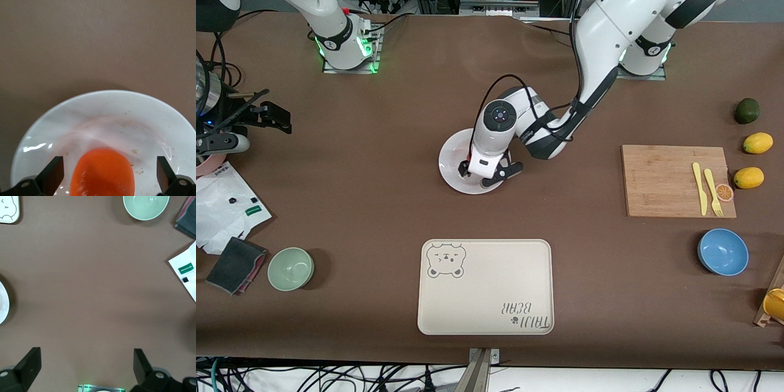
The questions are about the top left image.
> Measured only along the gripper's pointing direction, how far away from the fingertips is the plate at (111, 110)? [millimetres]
21 millimetres.
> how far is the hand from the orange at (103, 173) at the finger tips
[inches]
0.7 inches.
